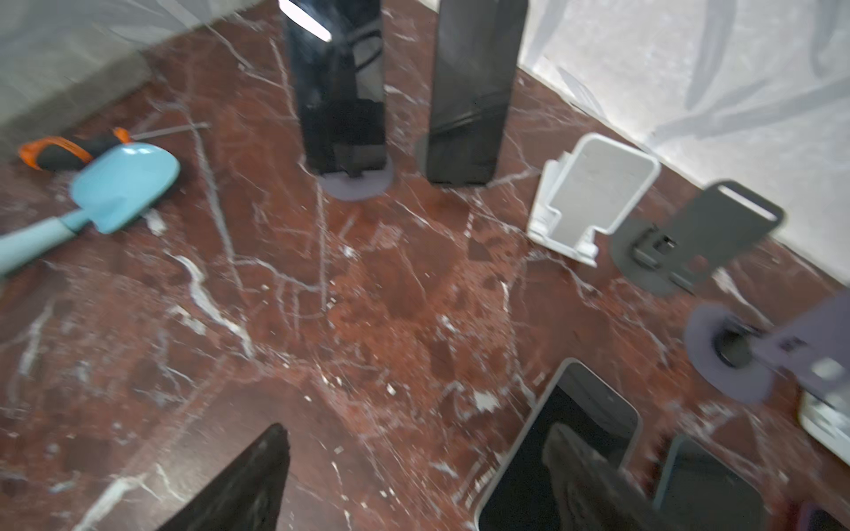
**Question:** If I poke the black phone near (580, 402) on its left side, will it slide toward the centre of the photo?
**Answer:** no

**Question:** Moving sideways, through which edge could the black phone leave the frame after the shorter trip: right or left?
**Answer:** right

